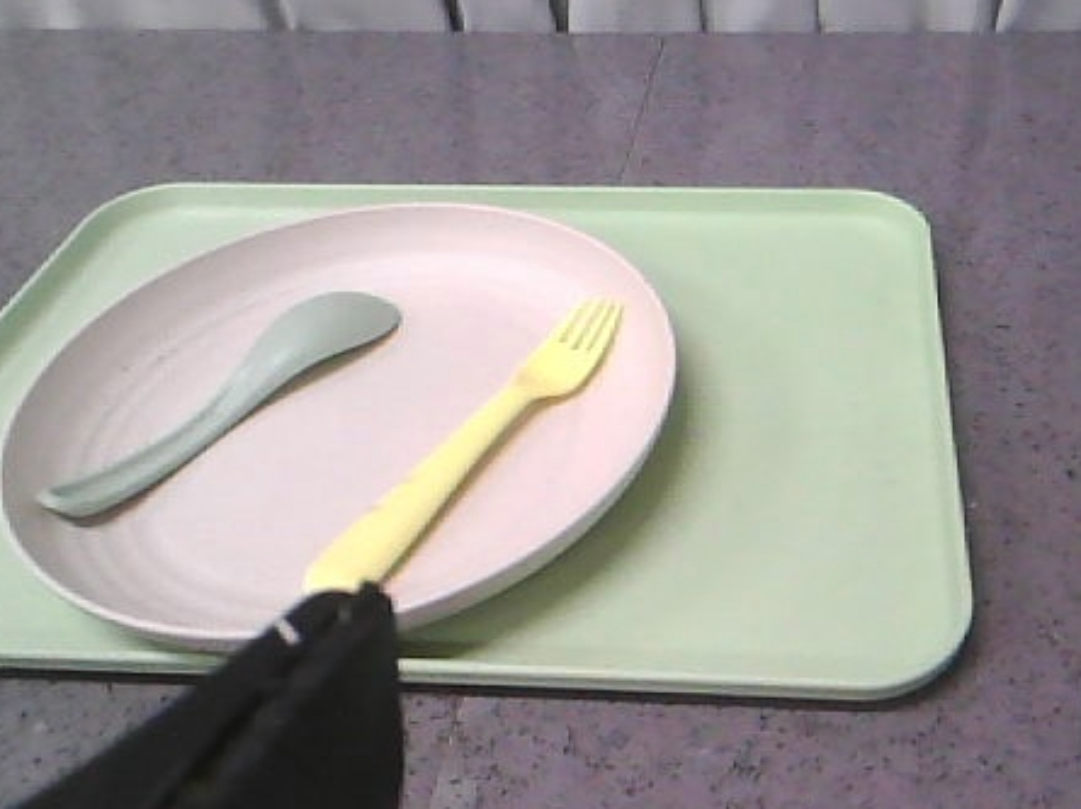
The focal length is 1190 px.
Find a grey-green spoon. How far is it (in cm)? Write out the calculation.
Location: (319, 329)
Edges: (49, 509), (375, 297)
Size in pixels = sqrt((375 - 49)^2 + (509 - 297)^2) = 389 px
True size ≈ 13.9 cm
Distance from the camera = focal length * true size / size in pixels = 1190 * 13.9 / 389 = 42.5 cm
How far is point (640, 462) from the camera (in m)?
0.39
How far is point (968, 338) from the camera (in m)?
0.47
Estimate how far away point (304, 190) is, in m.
0.56
